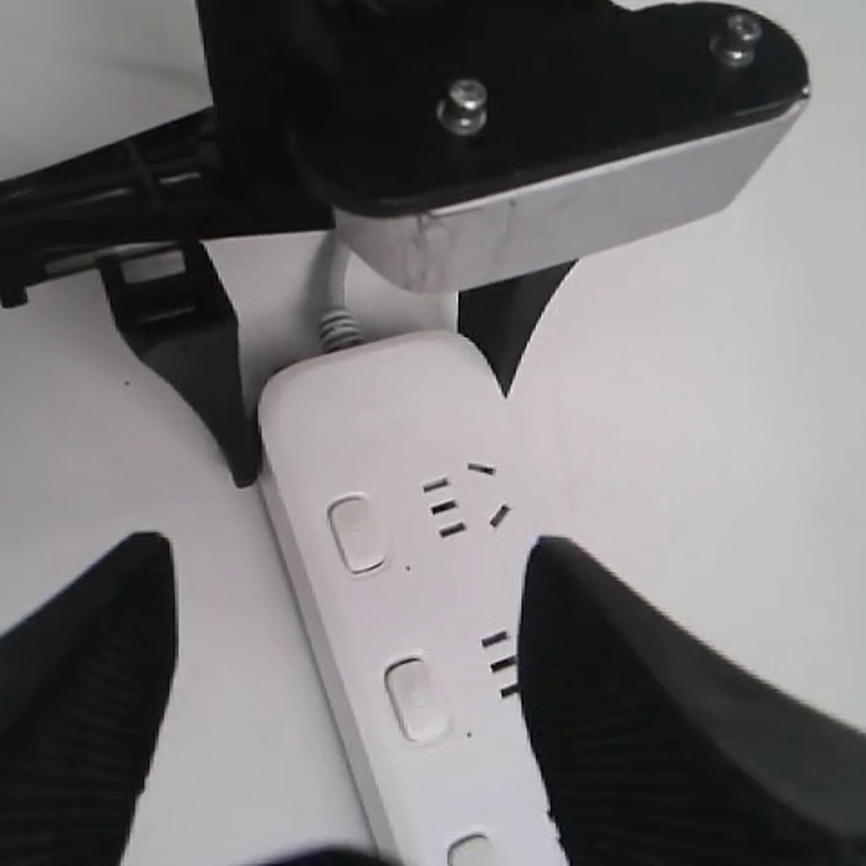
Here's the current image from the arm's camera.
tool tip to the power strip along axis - 11.8 centimeters.
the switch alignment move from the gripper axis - 1.8 centimeters to the right and 7.2 centimeters down.
